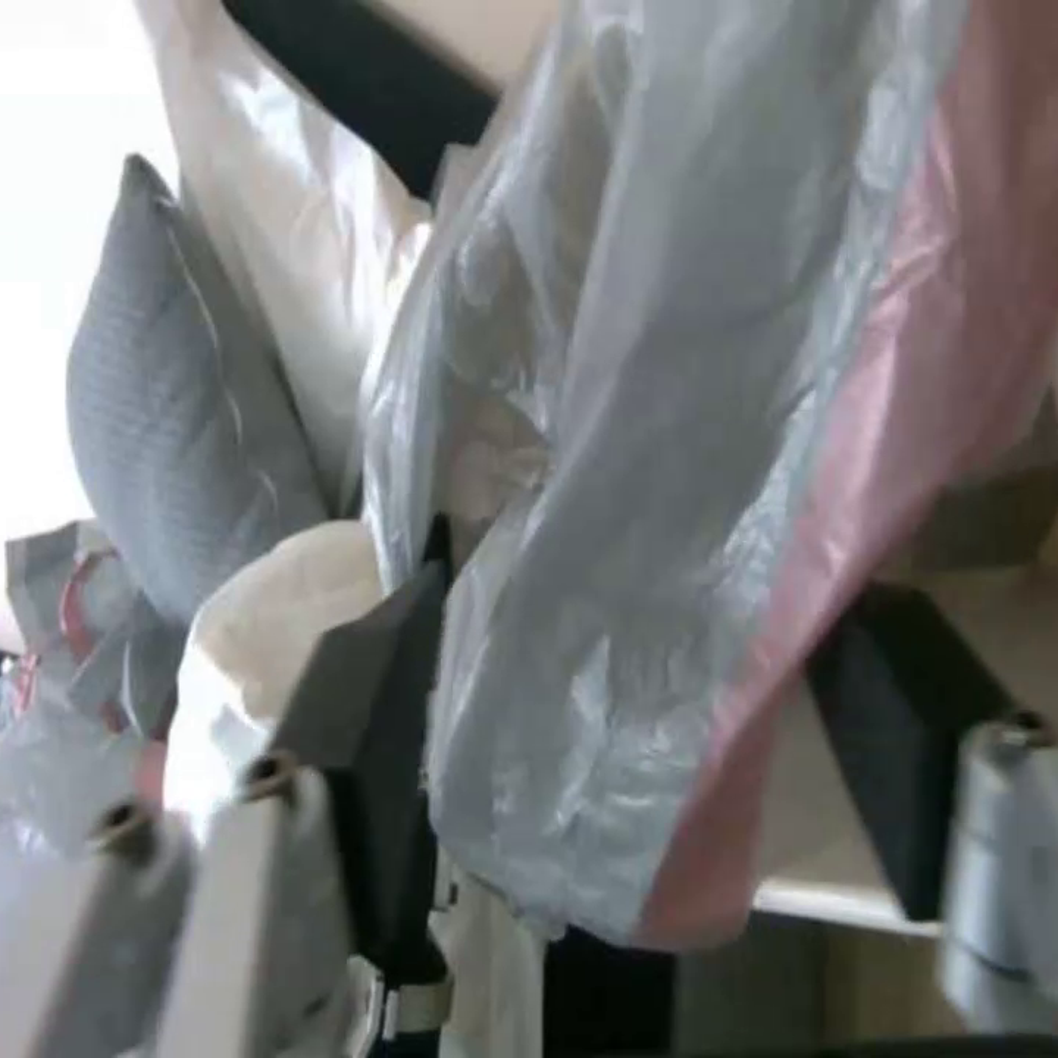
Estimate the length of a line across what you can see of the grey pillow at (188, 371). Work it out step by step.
Physical size ≈ 20.7 cm
Endpoints: (72, 441), (255, 332)
Size in the image = √((255 − 72)² + (441 − 332)²) = 213 px
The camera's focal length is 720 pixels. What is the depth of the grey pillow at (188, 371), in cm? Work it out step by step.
Depth = focal length × physical size ÷ size in the image = 720 × 20.7 ÷ 213 = 70.0 cm
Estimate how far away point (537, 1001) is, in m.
0.508
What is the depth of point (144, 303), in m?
0.642
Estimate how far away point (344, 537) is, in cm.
50.3
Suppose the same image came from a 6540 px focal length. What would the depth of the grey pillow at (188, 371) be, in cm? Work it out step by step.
Depth = focal length × physical size ÷ size in the image = 6540 × 20.7 ÷ 213 = 635.6 cm
